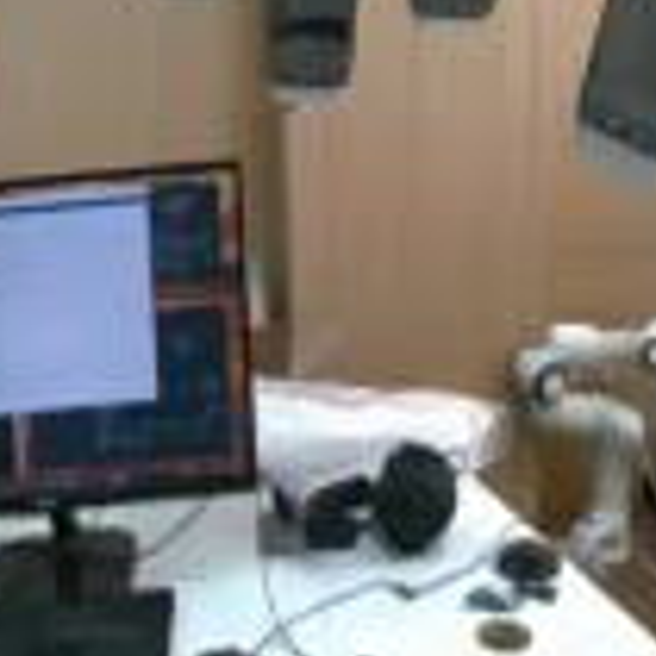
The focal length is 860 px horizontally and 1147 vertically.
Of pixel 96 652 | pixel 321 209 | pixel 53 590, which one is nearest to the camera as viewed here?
pixel 96 652

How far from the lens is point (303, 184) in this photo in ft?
8.819

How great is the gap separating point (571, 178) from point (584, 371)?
0.495 metres

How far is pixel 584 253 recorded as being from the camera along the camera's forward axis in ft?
9.832

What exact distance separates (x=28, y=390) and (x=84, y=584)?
0.197m

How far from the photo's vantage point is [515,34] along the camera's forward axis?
112.29 inches

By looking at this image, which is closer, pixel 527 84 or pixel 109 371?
pixel 109 371

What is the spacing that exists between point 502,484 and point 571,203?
0.757 m

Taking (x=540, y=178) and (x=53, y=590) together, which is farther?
(x=540, y=178)

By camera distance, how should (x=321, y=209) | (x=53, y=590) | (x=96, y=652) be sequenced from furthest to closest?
(x=321, y=209) → (x=53, y=590) → (x=96, y=652)

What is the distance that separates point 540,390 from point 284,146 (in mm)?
978

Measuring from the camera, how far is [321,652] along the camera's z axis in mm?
935

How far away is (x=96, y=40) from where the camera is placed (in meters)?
2.693

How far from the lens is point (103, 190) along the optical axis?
1.075 meters

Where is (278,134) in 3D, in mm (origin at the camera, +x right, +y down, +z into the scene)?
(-171, -489, 2859)

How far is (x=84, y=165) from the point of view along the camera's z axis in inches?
107.41

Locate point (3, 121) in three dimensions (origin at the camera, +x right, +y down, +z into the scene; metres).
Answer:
(-1.037, -0.496, 2.653)

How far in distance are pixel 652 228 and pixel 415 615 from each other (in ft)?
7.791

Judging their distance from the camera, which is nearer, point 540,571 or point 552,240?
point 540,571

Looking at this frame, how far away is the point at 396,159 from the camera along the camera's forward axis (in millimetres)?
2763

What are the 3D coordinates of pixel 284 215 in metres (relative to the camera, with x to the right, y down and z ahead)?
(-0.147, -0.278, 2.802)

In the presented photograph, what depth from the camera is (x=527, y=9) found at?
9.380ft

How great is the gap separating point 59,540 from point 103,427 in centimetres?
16.4
